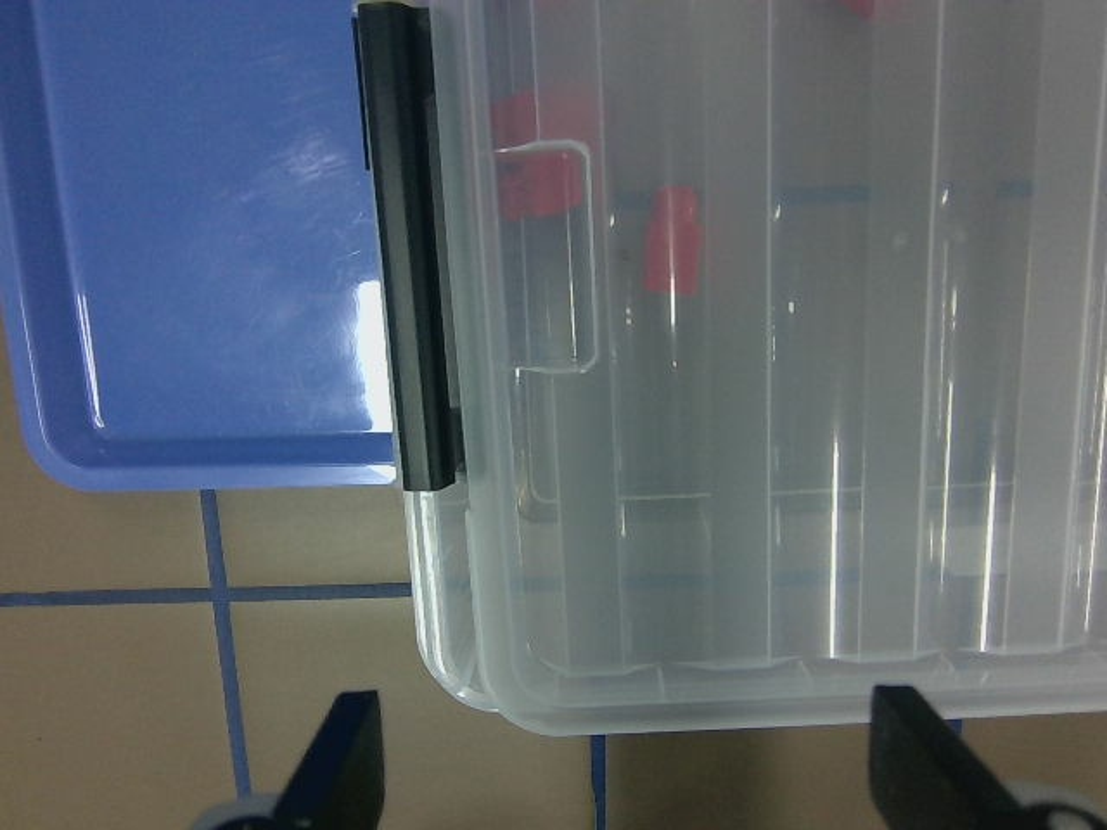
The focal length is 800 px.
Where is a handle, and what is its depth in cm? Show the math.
Location: (390, 30)
Opposite edges: (380, 248), (442, 243)
Apparent size = √((442 - 380)² + (248 - 243)²) = 62 px
Real size ≈ 2.2 cm
Depth = focal length × real size / apparent size = 800 × 2.2 / 62 = 28.4 cm
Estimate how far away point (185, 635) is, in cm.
51.7
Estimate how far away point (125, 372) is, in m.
0.478
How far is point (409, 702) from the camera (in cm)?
52.8
